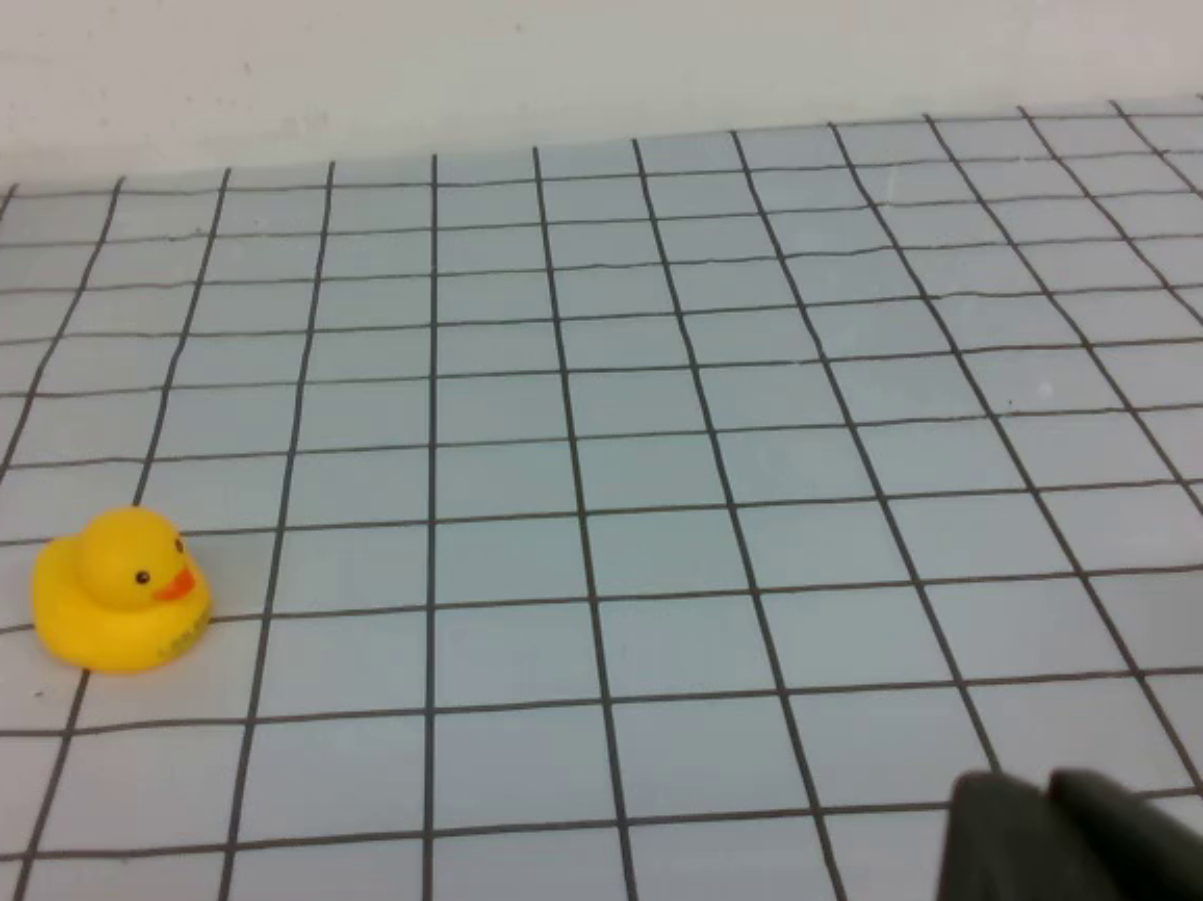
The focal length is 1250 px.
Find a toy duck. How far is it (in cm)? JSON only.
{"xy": [117, 587], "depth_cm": 29.0}
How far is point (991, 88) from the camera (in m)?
0.523
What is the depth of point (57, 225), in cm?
46.3
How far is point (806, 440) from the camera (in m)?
0.368
